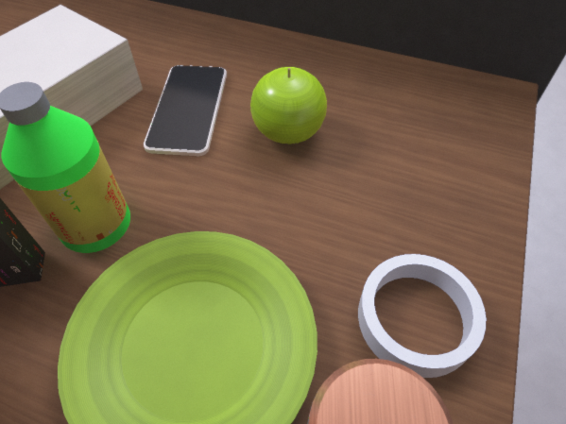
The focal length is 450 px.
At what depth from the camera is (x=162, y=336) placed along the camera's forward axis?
36.3 centimetres

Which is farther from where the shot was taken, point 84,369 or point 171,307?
point 171,307

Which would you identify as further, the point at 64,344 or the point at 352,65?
the point at 352,65

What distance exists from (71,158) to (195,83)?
0.24m

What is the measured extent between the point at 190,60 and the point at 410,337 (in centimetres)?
42.5

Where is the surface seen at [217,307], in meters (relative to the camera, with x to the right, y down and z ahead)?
(-0.054, 0.079, 0.377)

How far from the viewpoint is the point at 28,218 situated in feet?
1.43

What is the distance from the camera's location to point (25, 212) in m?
0.44

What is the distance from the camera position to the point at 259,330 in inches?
14.41

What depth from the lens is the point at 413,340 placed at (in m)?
0.36

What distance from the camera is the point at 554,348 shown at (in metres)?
1.23

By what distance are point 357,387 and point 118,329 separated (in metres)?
0.21

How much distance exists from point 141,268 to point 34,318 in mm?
95

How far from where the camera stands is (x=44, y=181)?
1.083 ft

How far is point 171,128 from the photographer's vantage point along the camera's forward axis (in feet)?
1.62

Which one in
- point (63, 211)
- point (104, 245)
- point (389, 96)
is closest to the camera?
point (63, 211)

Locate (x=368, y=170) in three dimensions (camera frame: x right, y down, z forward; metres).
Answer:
(0.088, -0.043, 0.470)
